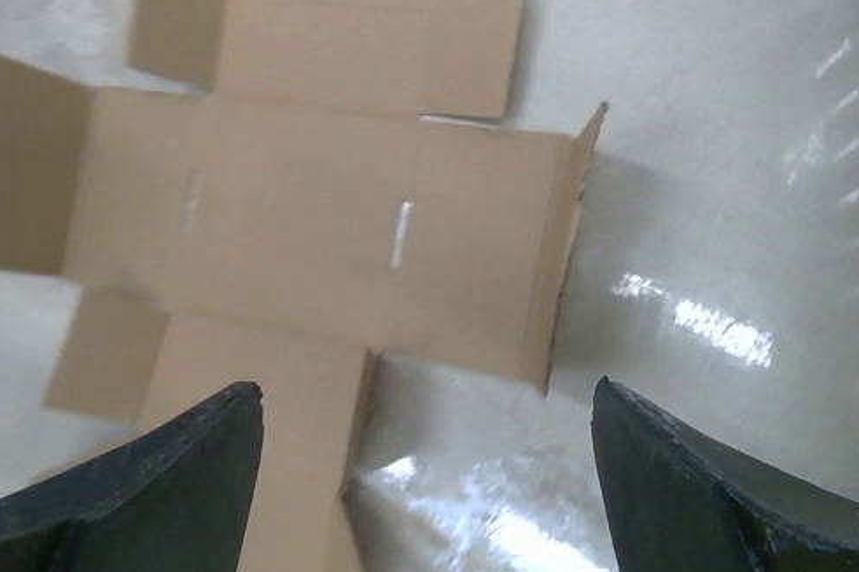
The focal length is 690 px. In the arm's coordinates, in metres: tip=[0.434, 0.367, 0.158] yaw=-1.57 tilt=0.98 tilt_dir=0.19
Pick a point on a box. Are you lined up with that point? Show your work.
Box: at (273, 224)
Going straight down, the gripper lands at: (519, 383)
Offset right in the image: about -0.110 m
Offset up in the image: about 0.071 m
Image right, in the arm's axes = (cos(yaw), sin(yaw)) = (cos(-1.57), sin(-1.57)) = (0.001, -1.000)
Image up, in the arm's axes = (-sin(yaw), cos(yaw)) = (1.000, 0.001)
Move = offset right * image right + offset up * image up = -0.110 * (0.001, -1.000) + 0.071 * (1.000, 0.001) = (0.071, 0.110) m
New position = tip + move = (0.434, 0.367) + (0.071, 0.110) = (0.505, 0.477) m
Length of the move = sqrt(0.071^2 + 0.110^2) = 0.131 m
Lined up (within 0.02 m)? 0.131 >= 0.02, so no
